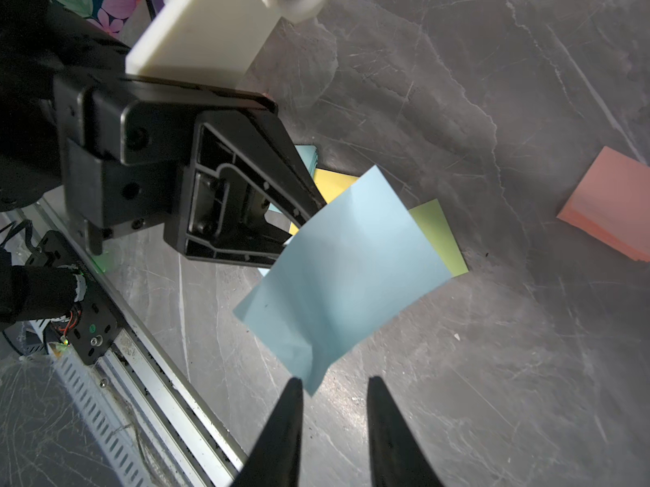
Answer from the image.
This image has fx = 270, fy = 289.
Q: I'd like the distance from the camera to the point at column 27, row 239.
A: 433 millimetres.
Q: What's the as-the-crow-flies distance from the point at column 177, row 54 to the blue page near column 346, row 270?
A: 103 millimetres.
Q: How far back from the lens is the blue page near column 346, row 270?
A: 118 millimetres.
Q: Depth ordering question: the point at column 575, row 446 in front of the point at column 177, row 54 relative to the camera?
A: No.
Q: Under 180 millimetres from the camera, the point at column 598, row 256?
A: No.
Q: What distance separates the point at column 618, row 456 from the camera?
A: 218 millimetres.
